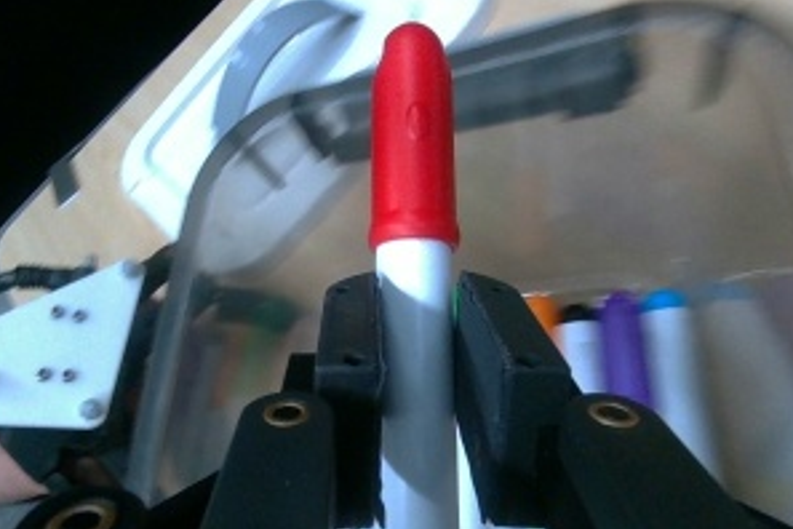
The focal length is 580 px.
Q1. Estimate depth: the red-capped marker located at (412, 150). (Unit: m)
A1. 0.107 meters

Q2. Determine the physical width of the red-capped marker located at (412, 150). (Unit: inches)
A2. 0.6 inches

